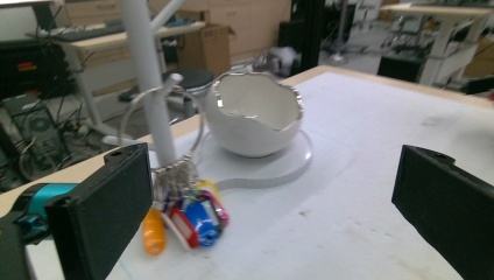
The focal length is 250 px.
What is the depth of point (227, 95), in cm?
36.5
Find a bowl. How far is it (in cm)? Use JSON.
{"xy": [253, 106], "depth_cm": 39.8}
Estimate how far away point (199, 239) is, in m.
0.248
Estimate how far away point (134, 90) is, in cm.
226.1
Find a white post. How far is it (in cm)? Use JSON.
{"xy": [166, 148], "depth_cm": 25.7}
